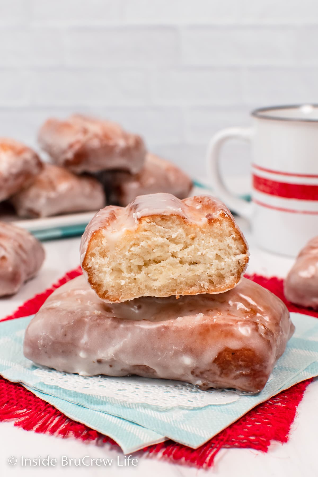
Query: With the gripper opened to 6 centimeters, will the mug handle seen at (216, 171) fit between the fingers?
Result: yes
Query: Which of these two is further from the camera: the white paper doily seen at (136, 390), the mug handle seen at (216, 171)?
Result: It would be the mug handle.
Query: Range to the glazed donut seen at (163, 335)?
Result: The depth is 32 centimeters.
